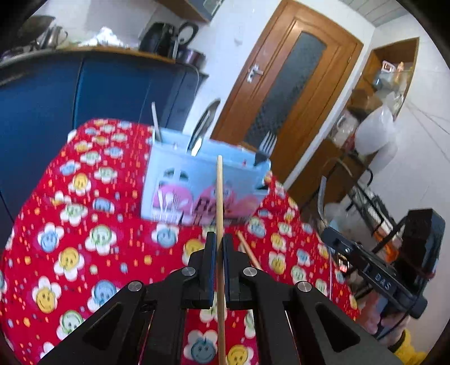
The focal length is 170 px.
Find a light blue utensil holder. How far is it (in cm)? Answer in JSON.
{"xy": [179, 194], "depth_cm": 21.3}
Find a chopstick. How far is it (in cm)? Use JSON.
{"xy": [219, 185], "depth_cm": 14.9}
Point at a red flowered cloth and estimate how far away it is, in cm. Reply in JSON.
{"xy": [80, 241], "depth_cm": 14.9}
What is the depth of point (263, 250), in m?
0.265
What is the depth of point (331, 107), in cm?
119.1
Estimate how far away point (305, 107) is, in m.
1.276
